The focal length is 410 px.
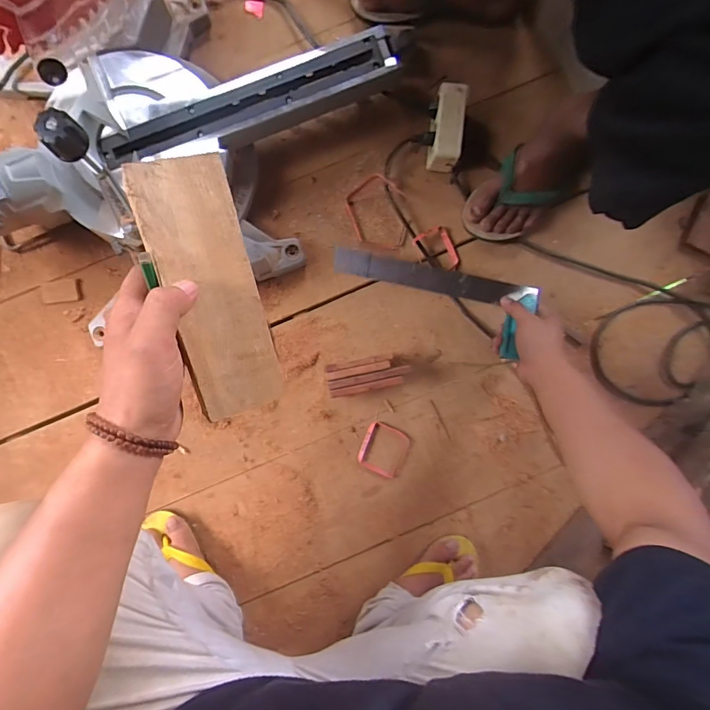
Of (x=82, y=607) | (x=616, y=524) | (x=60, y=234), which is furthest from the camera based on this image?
(x=60, y=234)

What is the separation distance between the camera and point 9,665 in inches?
7.81

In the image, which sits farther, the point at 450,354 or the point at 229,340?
the point at 450,354

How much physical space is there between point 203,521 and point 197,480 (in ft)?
0.223

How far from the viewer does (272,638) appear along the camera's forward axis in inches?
24.51

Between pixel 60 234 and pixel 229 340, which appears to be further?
pixel 60 234

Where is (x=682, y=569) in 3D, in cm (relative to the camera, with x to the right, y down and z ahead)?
(22.8, 15.2, 29.8)

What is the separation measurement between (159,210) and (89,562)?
0.731ft

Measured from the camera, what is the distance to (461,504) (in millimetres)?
677

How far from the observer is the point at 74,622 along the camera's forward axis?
0.224 m

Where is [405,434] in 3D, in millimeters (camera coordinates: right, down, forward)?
(79, 131, 665)

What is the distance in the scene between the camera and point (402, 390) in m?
0.667

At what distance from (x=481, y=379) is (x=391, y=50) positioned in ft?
1.596

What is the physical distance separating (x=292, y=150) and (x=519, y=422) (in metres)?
0.557

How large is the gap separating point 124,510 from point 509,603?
291 mm

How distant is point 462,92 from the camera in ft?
2.074

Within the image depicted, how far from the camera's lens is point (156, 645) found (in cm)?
31.4

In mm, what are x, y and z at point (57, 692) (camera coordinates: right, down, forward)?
(-172, 196, 211)

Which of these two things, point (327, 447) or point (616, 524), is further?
point (327, 447)

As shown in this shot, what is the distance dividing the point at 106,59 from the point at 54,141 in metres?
0.307

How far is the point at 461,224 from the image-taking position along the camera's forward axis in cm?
67.4

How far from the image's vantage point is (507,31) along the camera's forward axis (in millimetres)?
706

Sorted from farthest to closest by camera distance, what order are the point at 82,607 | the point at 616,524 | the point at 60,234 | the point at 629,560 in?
the point at 60,234, the point at 616,524, the point at 629,560, the point at 82,607
